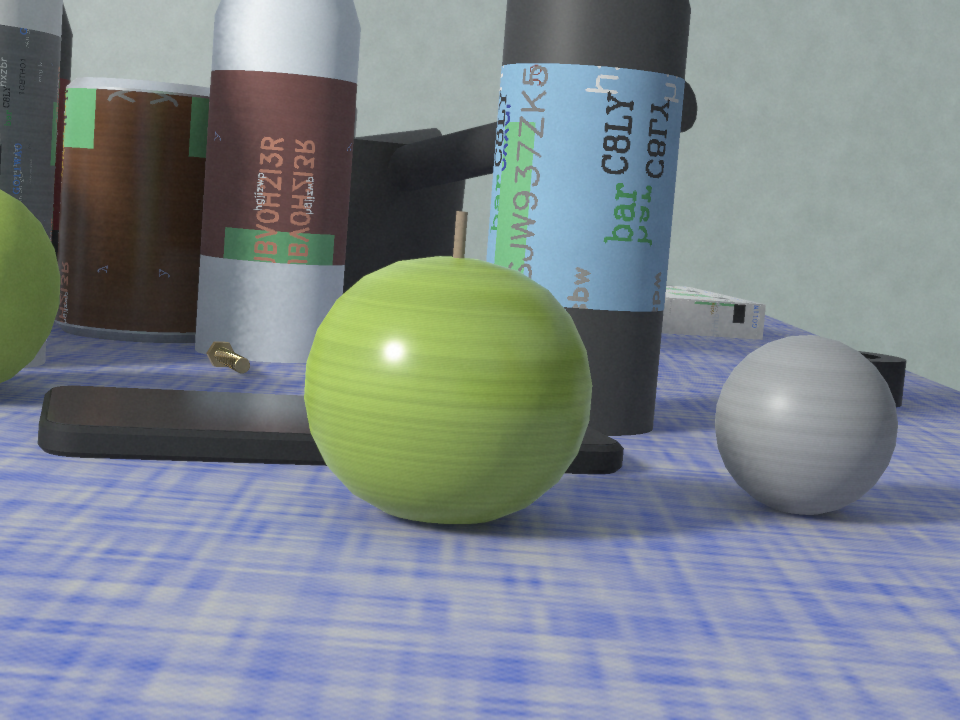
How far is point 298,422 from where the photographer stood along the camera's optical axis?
0.409 meters

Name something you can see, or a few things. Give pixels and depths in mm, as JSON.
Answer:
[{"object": "bolt", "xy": [227, 357], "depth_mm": 566}, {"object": "can", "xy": [131, 209], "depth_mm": 639}]

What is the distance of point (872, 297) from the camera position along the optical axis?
407.3 centimetres

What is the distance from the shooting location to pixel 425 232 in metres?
0.742

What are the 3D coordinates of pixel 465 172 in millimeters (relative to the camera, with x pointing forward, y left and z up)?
(688, 7, 85)

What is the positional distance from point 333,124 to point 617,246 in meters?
0.181

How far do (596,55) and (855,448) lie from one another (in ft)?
0.554

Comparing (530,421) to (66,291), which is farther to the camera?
(66,291)

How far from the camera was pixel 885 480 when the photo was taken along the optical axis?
440 mm

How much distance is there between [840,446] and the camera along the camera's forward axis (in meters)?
0.356

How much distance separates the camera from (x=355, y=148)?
71.0 cm

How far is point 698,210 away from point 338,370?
3.766m

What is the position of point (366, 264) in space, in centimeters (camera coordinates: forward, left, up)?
(72.1, 5.4, 4.5)

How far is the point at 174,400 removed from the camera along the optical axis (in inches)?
16.97

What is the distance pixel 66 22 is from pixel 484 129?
23.4cm

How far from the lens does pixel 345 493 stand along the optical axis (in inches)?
14.16

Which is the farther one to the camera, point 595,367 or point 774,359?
point 595,367

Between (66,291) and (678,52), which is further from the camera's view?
(66,291)
